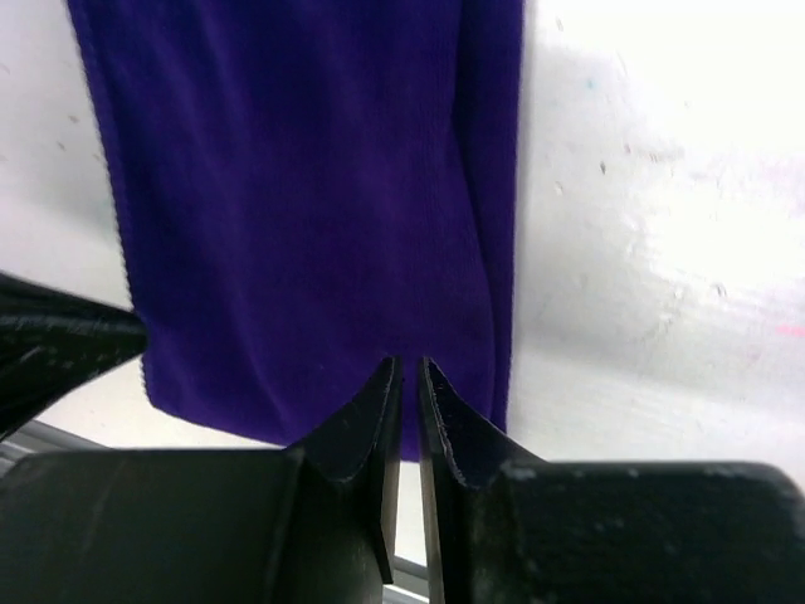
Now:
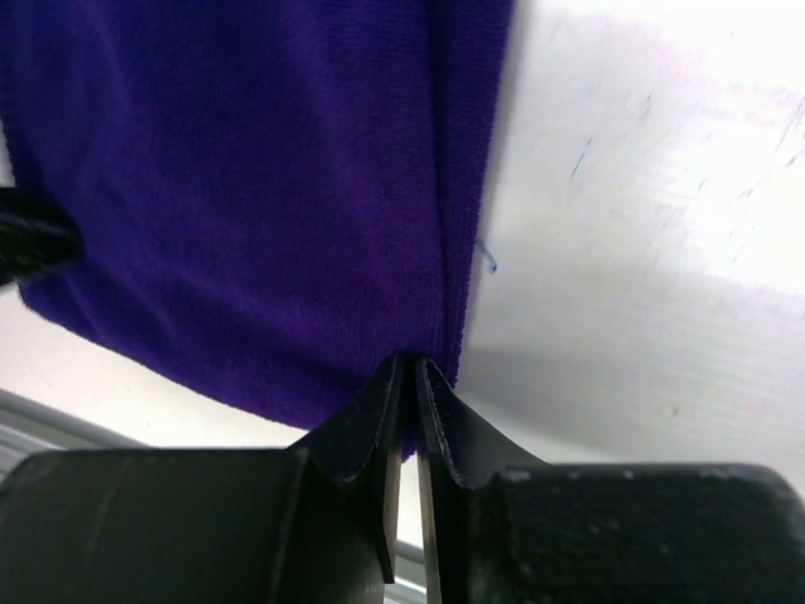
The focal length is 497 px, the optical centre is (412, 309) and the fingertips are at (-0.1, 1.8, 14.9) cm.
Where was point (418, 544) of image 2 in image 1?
[420, 561]
